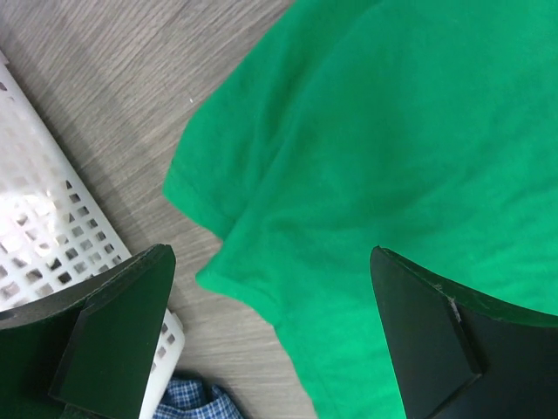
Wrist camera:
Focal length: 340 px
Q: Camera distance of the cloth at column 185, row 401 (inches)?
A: 11.6 inches
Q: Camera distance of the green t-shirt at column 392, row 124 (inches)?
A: 5.9 inches
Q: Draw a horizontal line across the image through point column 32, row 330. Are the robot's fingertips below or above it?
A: above
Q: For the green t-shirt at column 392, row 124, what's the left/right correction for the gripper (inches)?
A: 2.1 inches to the right
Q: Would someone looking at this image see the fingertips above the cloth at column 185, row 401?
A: yes
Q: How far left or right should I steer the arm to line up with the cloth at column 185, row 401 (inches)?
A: 3.1 inches to the left
